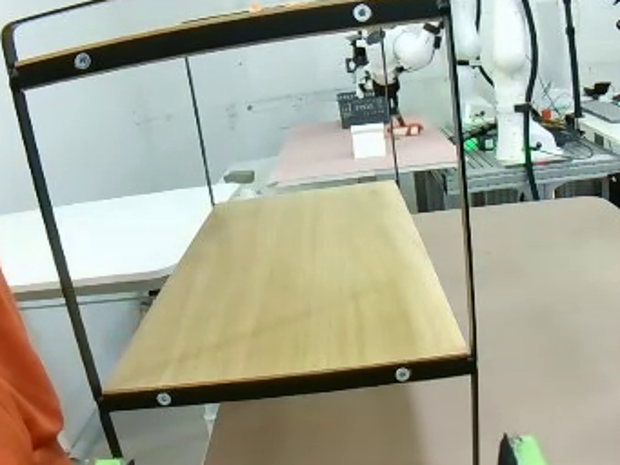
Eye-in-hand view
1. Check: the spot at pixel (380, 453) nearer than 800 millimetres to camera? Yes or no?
Yes.
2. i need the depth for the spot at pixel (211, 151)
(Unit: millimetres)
It's 3614 millimetres away.
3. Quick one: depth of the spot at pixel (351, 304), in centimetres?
40.6 centimetres, roughly.
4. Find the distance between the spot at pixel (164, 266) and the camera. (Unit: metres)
Maybe 1.066 metres.
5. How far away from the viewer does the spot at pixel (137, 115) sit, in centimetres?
The camera is 354.7 centimetres from the spot at pixel (137, 115).
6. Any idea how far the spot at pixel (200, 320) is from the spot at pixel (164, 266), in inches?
That's roughly 26.7 inches.
